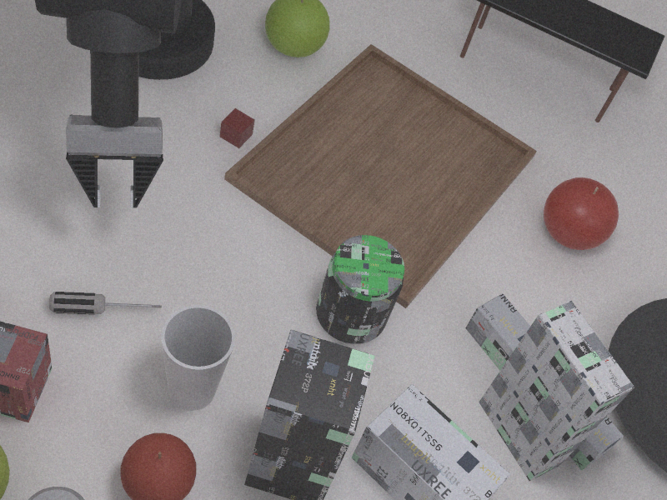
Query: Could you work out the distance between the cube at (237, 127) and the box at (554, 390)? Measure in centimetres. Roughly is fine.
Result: 48
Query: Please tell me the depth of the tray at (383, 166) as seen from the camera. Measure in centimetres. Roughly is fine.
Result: 116
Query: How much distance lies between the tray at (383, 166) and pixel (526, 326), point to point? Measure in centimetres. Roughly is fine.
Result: 27
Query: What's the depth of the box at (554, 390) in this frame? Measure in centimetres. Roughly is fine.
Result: 88
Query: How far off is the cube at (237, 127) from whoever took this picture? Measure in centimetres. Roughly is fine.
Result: 112
